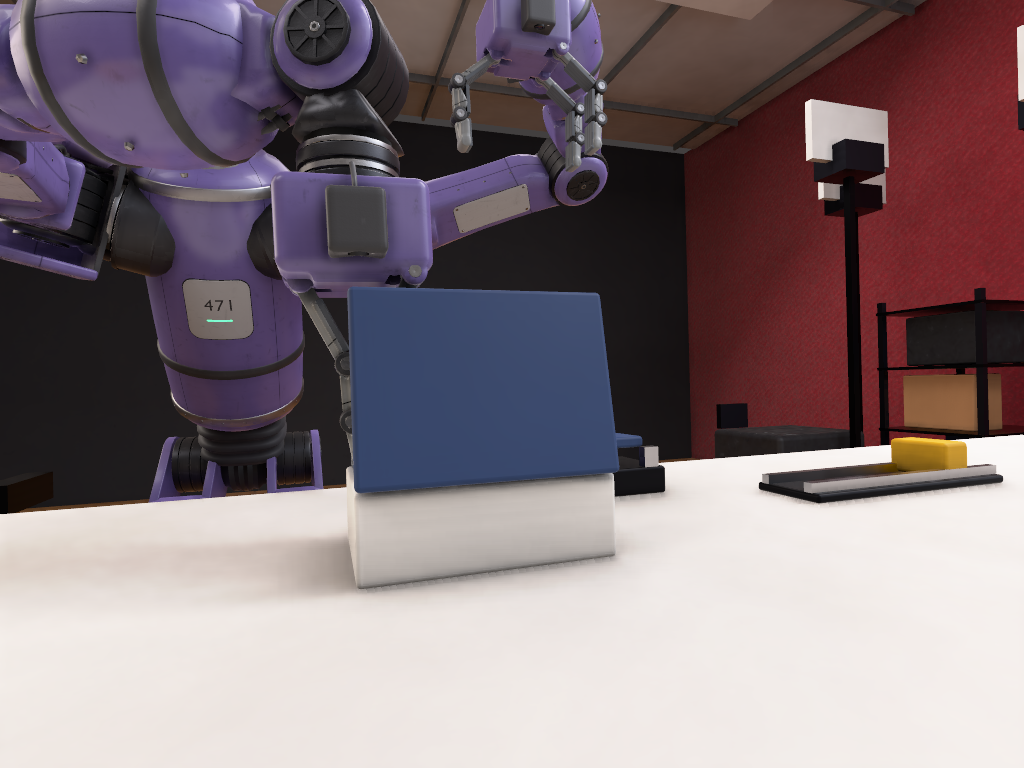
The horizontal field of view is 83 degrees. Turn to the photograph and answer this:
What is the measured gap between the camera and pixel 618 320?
6010 millimetres

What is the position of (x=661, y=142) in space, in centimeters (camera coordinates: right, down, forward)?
(152.7, -246.7, 590.2)

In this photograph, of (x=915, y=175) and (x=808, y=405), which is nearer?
(x=915, y=175)

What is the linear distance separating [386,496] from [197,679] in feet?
0.376

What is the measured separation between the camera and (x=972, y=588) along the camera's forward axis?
0.914 ft

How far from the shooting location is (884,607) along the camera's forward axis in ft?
0.849

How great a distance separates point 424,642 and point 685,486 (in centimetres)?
38.4

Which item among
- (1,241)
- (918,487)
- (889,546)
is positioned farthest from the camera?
(1,241)

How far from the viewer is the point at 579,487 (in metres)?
0.336

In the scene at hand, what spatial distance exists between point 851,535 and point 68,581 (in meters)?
0.472

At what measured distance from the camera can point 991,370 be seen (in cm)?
344.3

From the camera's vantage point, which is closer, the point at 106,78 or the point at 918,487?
the point at 106,78

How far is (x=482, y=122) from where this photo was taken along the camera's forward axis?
5344 mm

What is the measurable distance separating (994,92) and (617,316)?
329.7cm

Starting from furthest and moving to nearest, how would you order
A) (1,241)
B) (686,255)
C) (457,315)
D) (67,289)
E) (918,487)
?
(686,255)
(67,289)
(1,241)
(918,487)
(457,315)

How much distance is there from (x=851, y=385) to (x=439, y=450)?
129.30 inches

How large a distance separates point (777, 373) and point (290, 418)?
4267 millimetres

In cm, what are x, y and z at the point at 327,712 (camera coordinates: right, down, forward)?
(-6.0, 10.6, 18.7)

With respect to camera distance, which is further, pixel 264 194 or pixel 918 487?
pixel 264 194

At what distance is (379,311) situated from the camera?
1.019 ft

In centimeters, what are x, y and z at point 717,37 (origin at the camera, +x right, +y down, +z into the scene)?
(146.0, -246.2, 410.4)

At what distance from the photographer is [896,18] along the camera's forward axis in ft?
12.921

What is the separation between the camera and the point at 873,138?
3071mm
